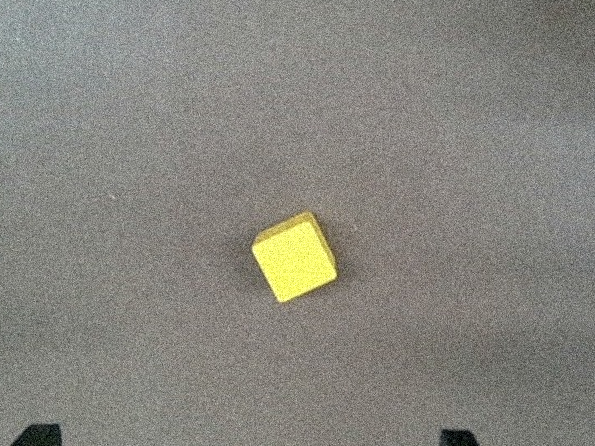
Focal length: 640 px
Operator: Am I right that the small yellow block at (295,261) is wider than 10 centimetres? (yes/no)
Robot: No.
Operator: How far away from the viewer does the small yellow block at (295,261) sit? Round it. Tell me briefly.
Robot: About 48 centimetres.
